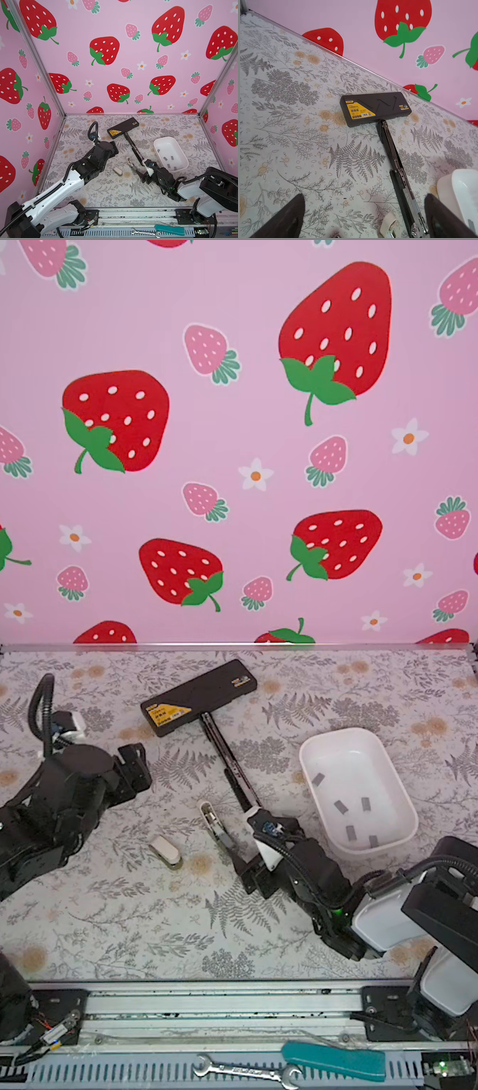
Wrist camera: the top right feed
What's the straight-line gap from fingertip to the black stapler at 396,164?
about 279 mm
